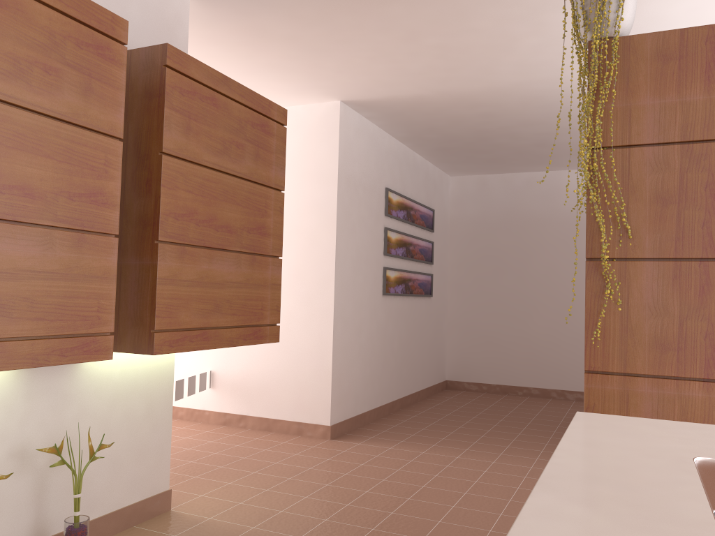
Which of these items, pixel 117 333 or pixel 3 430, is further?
pixel 117 333

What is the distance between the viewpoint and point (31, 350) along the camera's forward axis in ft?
6.11

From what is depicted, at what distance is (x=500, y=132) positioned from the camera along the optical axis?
17.5ft

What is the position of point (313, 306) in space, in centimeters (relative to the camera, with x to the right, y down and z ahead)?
(-33, 28, 461)

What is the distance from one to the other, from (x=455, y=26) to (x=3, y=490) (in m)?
2.95

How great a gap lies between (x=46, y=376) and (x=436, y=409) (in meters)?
4.11

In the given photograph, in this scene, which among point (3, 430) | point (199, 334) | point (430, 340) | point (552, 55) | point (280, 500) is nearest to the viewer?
point (3, 430)

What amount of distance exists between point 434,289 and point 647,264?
15.3 feet

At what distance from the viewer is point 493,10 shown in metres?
3.11

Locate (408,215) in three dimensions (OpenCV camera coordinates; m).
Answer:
(0.49, -0.51, 5.97)

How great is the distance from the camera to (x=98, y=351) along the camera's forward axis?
2.09m

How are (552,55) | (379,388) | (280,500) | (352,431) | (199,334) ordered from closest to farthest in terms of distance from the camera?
(199,334)
(280,500)
(552,55)
(352,431)
(379,388)

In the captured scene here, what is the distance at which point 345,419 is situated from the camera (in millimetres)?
4738

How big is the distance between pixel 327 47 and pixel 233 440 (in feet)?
8.91

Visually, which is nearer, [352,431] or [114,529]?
[114,529]

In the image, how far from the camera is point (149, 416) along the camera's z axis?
2.83 meters

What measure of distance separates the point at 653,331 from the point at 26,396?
7.35 feet

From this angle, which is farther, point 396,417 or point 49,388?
point 396,417

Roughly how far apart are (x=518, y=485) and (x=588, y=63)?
7.69 feet

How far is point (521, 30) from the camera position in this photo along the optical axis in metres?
3.33

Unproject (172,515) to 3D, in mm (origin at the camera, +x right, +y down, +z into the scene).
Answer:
(-860, 1153, 2884)

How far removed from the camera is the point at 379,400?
5360 mm

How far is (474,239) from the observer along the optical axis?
283 inches
